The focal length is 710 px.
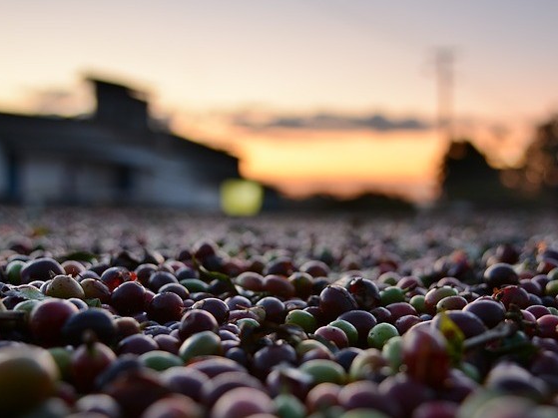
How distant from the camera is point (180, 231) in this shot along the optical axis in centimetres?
1155

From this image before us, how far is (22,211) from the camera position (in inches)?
672

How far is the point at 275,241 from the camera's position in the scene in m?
8.96

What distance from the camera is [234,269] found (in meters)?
4.76

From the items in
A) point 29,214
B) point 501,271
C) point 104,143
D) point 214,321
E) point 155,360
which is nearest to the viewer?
point 155,360

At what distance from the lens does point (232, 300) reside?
347 cm

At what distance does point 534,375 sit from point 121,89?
37.8 meters

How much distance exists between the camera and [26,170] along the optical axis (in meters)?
29.9

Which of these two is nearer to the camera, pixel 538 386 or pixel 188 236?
pixel 538 386

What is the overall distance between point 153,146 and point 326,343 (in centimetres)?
3454

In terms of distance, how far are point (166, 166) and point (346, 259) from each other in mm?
31134

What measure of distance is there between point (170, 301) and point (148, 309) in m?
0.12

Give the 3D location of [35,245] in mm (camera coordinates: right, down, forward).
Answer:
(-2177, 331, 6378)

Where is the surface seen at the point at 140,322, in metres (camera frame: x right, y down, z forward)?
(-0.57, 0.46, 2.90)

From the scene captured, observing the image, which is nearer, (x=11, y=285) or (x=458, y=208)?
(x=11, y=285)

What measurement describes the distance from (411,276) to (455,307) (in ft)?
4.51

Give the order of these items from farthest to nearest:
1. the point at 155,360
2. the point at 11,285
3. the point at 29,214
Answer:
the point at 29,214, the point at 11,285, the point at 155,360

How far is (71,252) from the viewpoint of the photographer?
512 cm

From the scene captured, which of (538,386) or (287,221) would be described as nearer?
(538,386)

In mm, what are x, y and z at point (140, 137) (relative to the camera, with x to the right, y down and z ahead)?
(-6949, -3602, 35631)

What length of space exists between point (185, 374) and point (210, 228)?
1096 cm

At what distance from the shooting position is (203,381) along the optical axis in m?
1.92

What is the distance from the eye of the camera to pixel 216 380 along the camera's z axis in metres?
1.89
